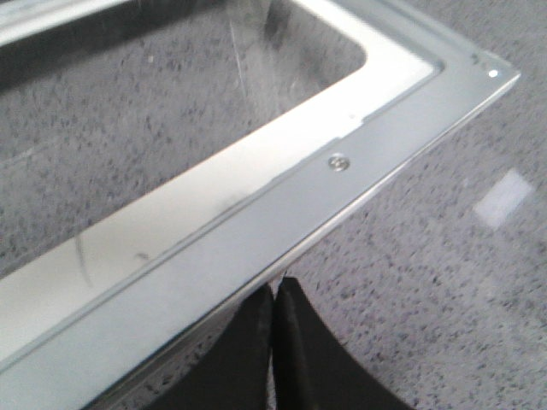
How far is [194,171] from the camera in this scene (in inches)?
4.49

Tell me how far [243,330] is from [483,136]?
210 mm

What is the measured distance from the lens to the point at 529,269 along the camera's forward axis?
0.699 ft

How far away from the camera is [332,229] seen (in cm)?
10.7

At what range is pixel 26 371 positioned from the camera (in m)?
0.086

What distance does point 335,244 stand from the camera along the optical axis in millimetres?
195

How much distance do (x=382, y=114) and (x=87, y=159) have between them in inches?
5.21

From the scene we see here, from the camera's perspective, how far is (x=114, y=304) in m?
0.094

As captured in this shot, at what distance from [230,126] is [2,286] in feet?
0.432

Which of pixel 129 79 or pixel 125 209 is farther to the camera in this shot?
pixel 129 79

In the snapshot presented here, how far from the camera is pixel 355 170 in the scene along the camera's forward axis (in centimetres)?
11.4

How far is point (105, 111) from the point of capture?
0.667ft

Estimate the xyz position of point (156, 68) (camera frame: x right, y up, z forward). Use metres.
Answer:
(-0.061, 0.062, 0.220)

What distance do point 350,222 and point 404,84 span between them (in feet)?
0.278

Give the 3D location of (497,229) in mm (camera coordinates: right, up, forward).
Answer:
(115, -21, 219)

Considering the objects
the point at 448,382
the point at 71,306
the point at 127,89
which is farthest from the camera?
the point at 127,89

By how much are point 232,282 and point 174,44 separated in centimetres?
16.9

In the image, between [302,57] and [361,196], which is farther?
[302,57]

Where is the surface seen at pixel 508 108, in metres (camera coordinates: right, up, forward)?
(0.142, 0.048, 0.256)

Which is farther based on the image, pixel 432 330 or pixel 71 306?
pixel 432 330

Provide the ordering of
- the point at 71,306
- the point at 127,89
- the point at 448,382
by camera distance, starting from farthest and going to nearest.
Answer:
the point at 127,89
the point at 448,382
the point at 71,306

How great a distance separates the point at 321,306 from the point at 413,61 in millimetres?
105

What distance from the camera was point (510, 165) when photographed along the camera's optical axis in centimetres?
23.8
